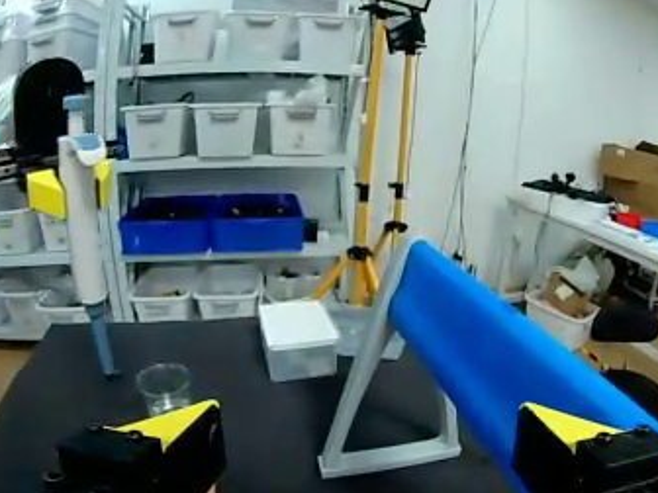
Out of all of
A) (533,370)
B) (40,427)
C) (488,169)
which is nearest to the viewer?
(533,370)

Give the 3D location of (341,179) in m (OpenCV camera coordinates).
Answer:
(0.069, -0.384, 2.331)

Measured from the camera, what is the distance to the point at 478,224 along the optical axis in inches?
105.97

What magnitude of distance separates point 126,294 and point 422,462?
1.776 meters

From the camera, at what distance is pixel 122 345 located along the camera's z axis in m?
0.641

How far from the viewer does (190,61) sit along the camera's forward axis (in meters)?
1.599

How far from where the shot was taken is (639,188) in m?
2.457

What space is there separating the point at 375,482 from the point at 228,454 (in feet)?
0.564

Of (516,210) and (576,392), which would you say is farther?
(516,210)

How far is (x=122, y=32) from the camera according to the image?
1.490 m

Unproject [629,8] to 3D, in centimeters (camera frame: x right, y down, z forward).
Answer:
(251.0, -212.9, 241.8)

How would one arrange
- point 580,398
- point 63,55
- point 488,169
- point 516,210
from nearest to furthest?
point 580,398 → point 63,55 → point 516,210 → point 488,169

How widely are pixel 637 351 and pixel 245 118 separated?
8.121 feet

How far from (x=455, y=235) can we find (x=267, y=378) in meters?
2.286

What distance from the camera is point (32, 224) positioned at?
1698 mm

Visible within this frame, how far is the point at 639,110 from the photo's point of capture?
8.918 ft

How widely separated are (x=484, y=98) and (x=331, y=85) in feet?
3.434

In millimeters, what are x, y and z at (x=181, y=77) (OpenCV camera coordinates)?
(-795, -890, 1959)

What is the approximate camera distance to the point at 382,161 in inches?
93.81

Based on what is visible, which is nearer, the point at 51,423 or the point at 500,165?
the point at 51,423

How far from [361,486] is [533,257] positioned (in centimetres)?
278.6

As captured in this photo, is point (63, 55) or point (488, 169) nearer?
point (63, 55)

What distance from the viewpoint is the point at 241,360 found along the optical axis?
0.623 meters
